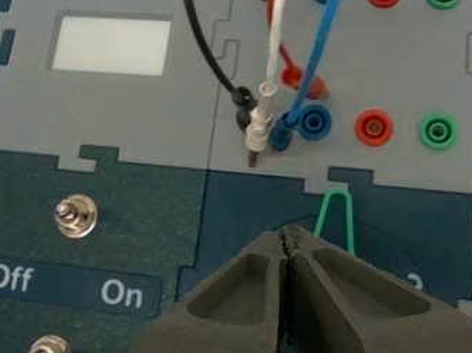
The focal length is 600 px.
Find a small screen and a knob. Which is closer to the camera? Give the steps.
Small screen: pixel (112, 44), depth ≈ 25.4 cm
Knob: pixel (336, 211), depth ≈ 22.0 cm
Compare the depths: 22.0 < 25.4
Closer to the camera: knob
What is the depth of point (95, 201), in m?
0.24
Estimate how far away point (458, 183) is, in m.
0.22
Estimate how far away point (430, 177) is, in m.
0.22
